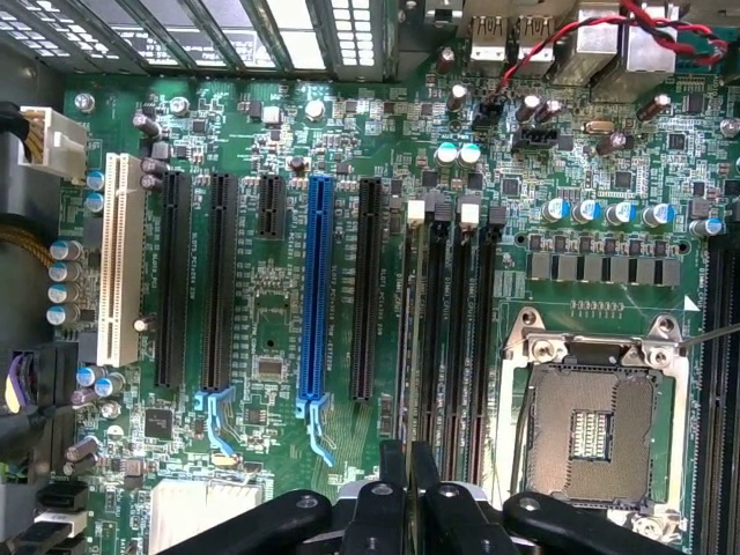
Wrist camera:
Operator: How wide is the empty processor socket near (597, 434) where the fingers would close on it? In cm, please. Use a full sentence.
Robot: The span of the empty processor socket near (597, 434) from edge to edge is 4.7 cm.
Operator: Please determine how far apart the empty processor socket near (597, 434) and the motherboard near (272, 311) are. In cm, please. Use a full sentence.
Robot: Measured point to point, the empty processor socket near (597, 434) and the motherboard near (272, 311) are 14.5 cm apart.
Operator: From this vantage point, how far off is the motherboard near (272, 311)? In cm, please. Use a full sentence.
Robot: From where the picture was taken, the motherboard near (272, 311) is about 19.5 cm away.
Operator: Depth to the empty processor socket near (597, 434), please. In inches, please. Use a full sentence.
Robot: The distance from the camera to the empty processor socket near (597, 434) is 7.4 in.
